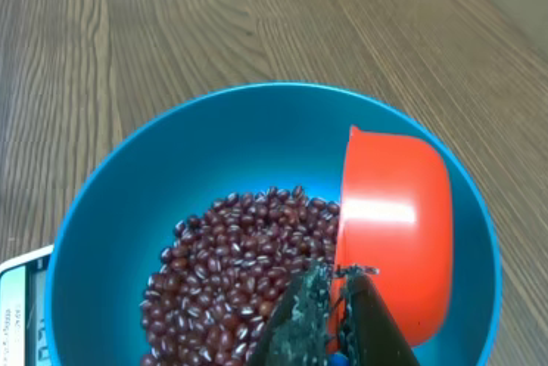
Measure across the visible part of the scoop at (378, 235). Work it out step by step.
Real span ~ 3.2 cm
Endpoints: (337, 232), (453, 243)
Span in pixels = sqrt((453 - 337)**2 + (243 - 232)**2) = 117 px
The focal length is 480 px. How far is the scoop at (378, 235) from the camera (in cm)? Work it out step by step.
Depth = focal length * real span / span in pixels = 480 * 3.2 / 117 = 13.1 cm
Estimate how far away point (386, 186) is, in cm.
13.1
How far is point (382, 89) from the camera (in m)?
0.393
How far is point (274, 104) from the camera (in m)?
0.241
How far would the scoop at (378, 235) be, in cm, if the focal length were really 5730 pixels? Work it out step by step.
Depth = focal length * real span / span in pixels = 5730 * 3.2 / 117 = 156.7 cm
